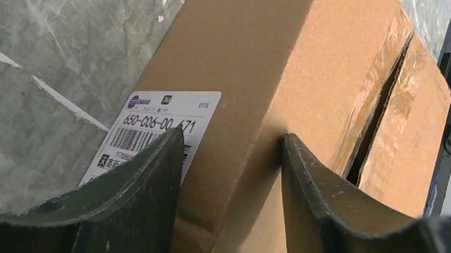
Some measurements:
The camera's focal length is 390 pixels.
**Question:** Determine whether the white barcode label at x=150, y=112 must move left or right to become horizontally centred in the image.
**Answer:** Right.

**Question:** If the gripper were moved 0.7 inches forward, would its fingertips pass beyond the white barcode label at x=150, y=112? True or false?
**Answer:** False.

